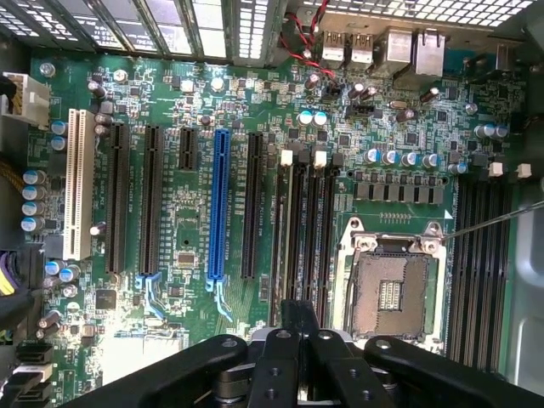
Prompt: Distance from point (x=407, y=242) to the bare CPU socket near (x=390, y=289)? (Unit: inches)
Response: 1.3 inches

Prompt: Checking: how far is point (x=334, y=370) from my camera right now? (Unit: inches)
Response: 3.4 inches

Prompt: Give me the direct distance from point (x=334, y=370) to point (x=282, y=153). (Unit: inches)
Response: 5.3 inches

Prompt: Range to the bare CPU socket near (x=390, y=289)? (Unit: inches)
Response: 8.7 inches

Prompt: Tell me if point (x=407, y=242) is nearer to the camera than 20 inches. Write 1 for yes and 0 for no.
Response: 1

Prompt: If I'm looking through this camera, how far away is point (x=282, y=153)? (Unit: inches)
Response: 7.8 inches

